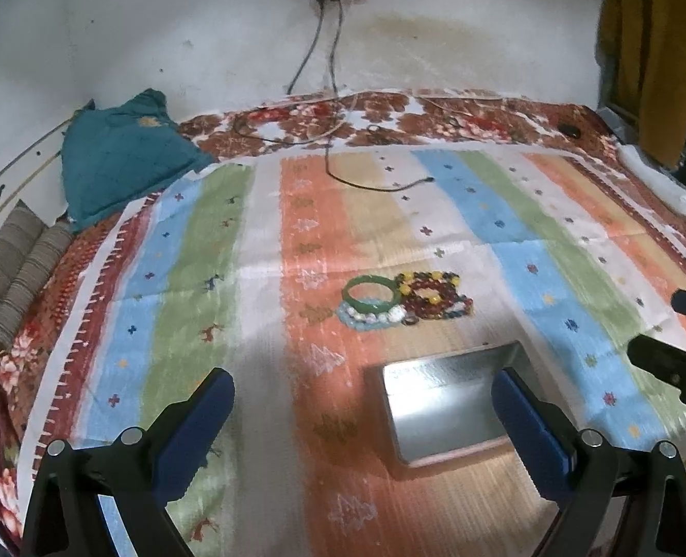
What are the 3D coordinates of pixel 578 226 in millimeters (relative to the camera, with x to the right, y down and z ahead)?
(470, -108, 503)

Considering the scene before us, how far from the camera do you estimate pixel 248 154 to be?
74.6cm

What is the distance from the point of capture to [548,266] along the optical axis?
0.422m

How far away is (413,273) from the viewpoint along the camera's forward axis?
428 millimetres

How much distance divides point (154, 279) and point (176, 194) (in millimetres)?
253

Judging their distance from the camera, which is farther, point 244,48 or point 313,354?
point 244,48

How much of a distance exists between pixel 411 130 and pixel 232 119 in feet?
1.847

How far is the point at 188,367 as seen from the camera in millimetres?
331

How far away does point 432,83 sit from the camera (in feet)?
3.043

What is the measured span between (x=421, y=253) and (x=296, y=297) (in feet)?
0.632

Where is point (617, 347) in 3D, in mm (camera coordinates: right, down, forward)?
(372, 93, 304)

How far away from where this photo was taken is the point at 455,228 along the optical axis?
1.628 feet

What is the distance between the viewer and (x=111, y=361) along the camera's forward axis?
332 millimetres

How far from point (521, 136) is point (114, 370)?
1151mm

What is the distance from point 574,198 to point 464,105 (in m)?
0.523

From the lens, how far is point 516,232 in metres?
0.482

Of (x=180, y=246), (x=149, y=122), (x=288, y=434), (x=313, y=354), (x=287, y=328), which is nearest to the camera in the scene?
(x=288, y=434)

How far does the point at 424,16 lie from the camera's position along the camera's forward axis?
2.464 feet

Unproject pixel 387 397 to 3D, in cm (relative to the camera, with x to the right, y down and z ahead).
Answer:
(3.6, 9.7, 24.2)

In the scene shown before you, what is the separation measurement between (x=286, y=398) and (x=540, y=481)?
0.270 meters

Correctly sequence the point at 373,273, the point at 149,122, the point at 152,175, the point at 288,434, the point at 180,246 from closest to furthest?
the point at 288,434 → the point at 373,273 → the point at 180,246 → the point at 152,175 → the point at 149,122

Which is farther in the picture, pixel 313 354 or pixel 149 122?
pixel 149 122

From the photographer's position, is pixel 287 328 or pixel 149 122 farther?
pixel 149 122
